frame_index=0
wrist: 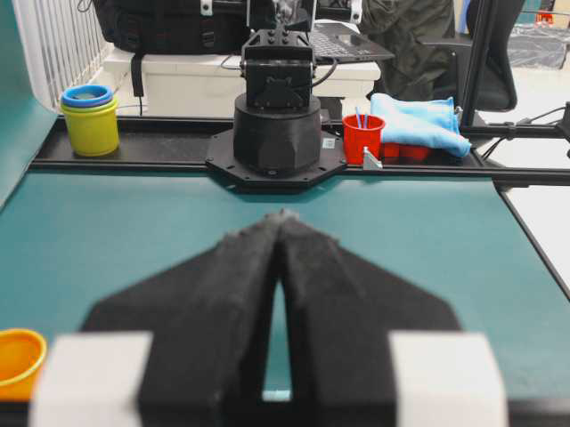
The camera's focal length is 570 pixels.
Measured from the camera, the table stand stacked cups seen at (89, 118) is 0.730 m away.
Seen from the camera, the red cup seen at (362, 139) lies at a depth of 0.733 m.
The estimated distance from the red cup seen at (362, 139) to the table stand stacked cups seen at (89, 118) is 0.354 m.
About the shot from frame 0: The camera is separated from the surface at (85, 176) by 0.712 m.
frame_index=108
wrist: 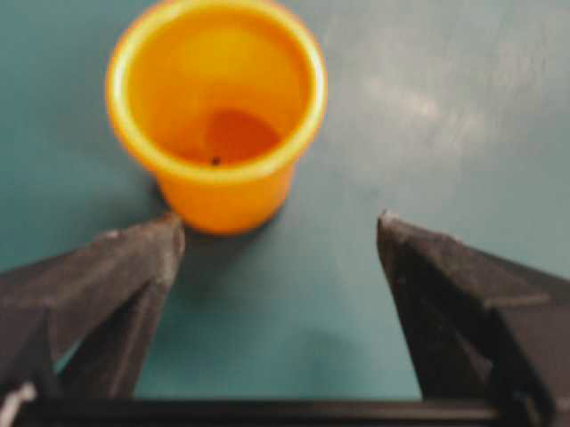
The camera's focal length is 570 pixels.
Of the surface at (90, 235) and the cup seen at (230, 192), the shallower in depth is the cup seen at (230, 192).
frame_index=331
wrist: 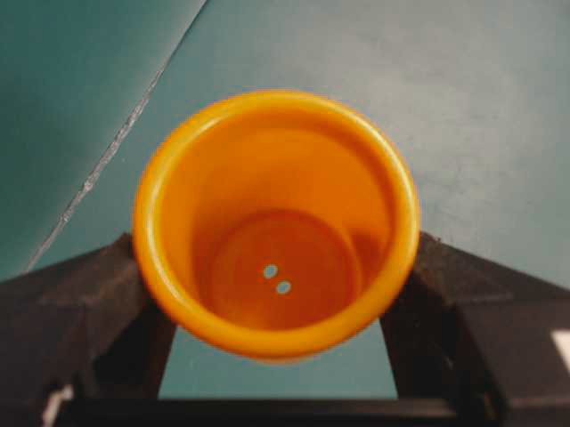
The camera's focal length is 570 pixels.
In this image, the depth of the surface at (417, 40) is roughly 0.437 m.
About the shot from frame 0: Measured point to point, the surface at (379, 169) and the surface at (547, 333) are 0.306 m apart.
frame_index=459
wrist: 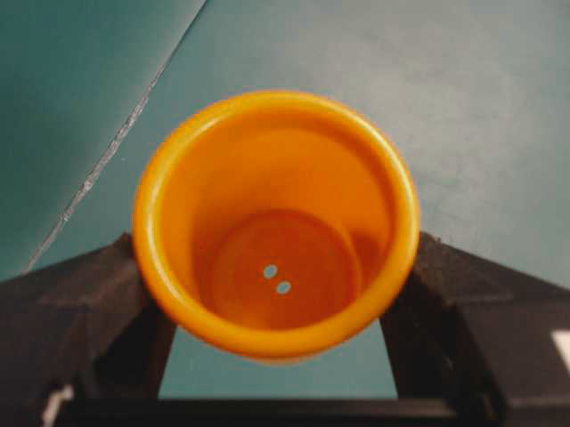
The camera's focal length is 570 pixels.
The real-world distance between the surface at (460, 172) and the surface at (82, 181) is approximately 0.259 m.
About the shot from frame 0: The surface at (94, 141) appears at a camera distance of 0.750 m.
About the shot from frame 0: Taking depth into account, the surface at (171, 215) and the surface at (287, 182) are 0.141 m apart.
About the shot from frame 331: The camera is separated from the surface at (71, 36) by 0.422 m.
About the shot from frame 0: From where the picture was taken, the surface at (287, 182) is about 0.673 m away.
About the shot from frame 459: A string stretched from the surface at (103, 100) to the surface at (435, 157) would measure 0.239 m.
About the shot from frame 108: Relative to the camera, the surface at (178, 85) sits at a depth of 0.204 m.
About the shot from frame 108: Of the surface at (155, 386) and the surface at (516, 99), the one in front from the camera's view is the surface at (155, 386).
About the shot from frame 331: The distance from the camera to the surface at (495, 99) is 0.421 m.
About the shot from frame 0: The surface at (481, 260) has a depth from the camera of 0.584 m.
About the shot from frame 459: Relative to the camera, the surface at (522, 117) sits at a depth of 0.416 m.
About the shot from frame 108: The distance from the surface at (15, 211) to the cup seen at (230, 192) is 0.100 m.
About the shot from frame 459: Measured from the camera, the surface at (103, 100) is 0.402 m away.
